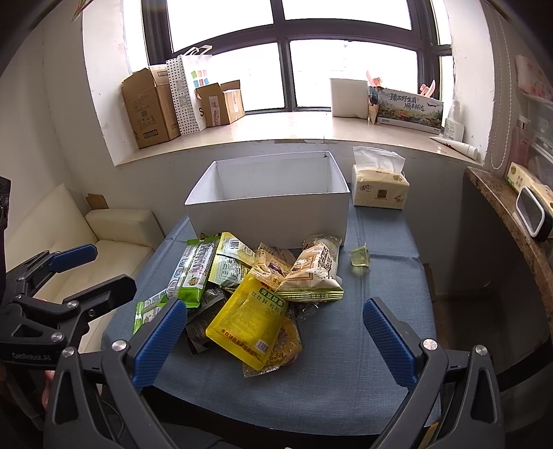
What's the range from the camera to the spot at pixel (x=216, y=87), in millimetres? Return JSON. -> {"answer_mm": 727}
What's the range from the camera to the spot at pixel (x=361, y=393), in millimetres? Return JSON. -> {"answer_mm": 203}
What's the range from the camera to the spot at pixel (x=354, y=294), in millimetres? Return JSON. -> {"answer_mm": 317}
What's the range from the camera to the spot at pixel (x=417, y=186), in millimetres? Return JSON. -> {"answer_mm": 525}
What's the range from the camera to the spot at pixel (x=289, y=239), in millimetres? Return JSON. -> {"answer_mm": 394}
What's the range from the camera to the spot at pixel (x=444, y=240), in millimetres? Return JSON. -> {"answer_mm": 612}
